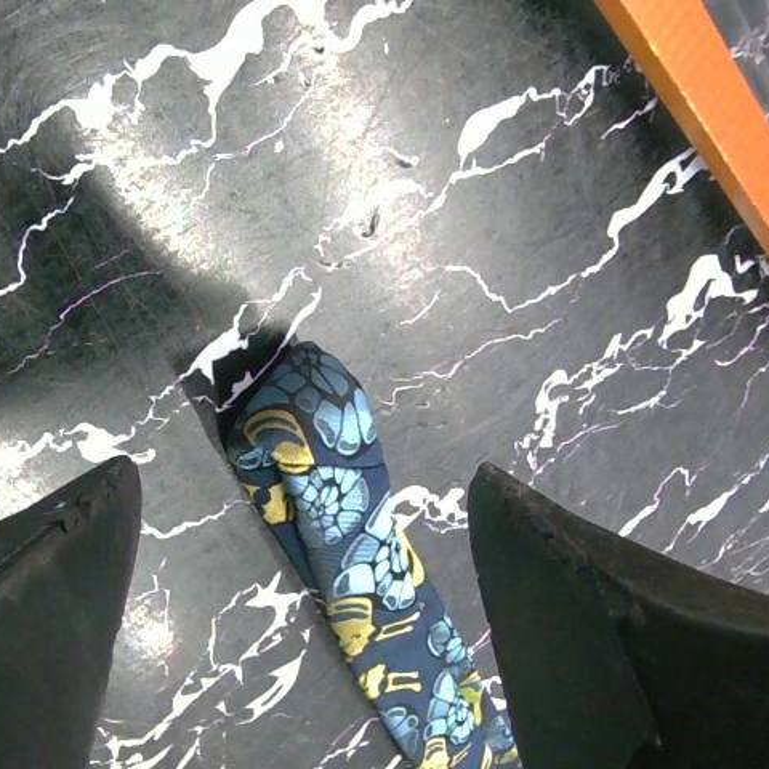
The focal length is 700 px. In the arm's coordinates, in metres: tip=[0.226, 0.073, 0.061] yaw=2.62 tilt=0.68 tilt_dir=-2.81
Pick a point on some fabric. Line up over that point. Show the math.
Fabric: pixel (303, 449)
Spot straight below the gripper: (265, 439)
Gap right in the image ≈ 0.008 m
Gap up in the image ≈ -0.004 m
Image right, in the arm's axes = (cos(yaw), sin(yaw)) = (cos(2.62), sin(2.62)) = (-0.867, 0.498)
Image up, in the arm's axes = (-sin(yaw), cos(yaw)) = (-0.498, -0.867)
Move = gap right * image right + gap up * image up = 0.008 * (-0.867, 0.498) + (-0.004) * (-0.498, -0.867) = (-0.005, 0.007) m
Target = tip + move = (0.226, 0.073) + (-0.005, 0.007) = (0.221, 0.080) m
Distance to move = sqrt((-0.005)^2 + 0.007^2) = 0.009 m
Lined up already (within 0.02 m)? 0.009 < 0.02, so yes
